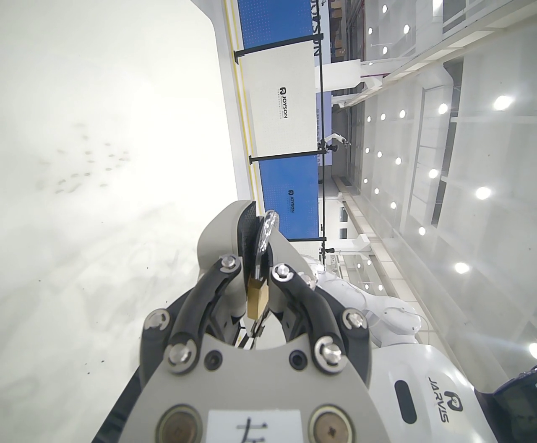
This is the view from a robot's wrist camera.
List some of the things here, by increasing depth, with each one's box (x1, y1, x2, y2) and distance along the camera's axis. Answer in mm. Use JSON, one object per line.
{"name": "blue partition panel", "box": [238, 0, 315, 49], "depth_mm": 2467}
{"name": "white partition panel", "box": [241, 41, 317, 156], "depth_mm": 2674}
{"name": "blue partition panel", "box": [259, 156, 319, 238], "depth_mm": 3274}
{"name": "ceiling light", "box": [454, 262, 470, 274], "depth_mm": 3968}

